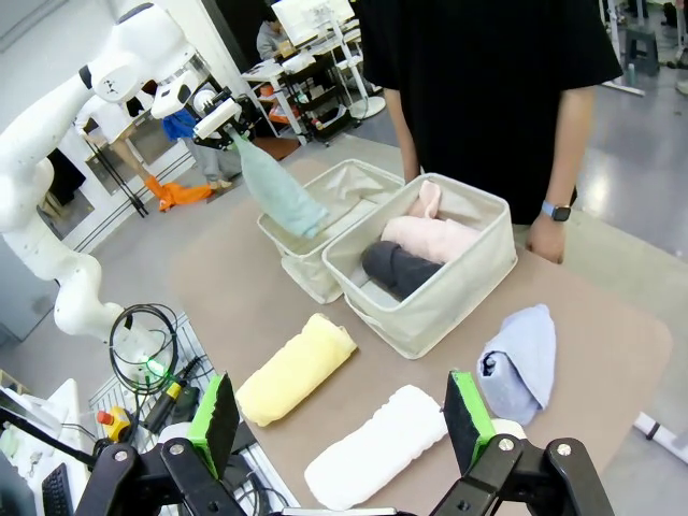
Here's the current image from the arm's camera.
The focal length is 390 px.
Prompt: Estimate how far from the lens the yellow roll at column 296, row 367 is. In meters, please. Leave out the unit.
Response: 0.63

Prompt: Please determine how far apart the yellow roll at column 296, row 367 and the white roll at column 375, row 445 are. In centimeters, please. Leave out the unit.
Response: 20

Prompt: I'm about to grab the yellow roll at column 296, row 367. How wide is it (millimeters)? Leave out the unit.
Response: 91

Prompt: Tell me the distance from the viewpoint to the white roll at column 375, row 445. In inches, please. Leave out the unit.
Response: 19

